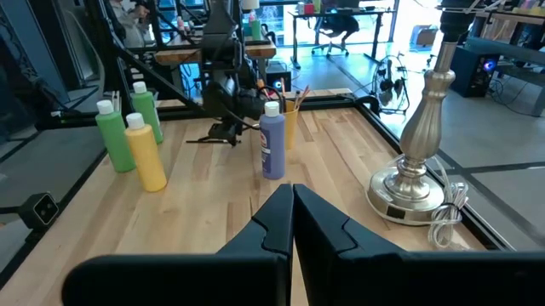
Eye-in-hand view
<question>Find the depth of the spot at pixel (274, 77). Report lengths in meters. Round it.</question>
<answer>2.13</answer>
<question>Estimate how far from the lens the spot at pixel (423, 110) is. Report lengths in meters. Round it.</question>
<answer>0.42</answer>
<question>Depth to the spot at pixel (53, 43), please. Report lengths in meters. Round it.</question>
<answer>3.48</answer>
<question>Could you estimate how far the spot at pixel (361, 138) is from the camera (meters)? Round it.</question>
<answer>0.73</answer>
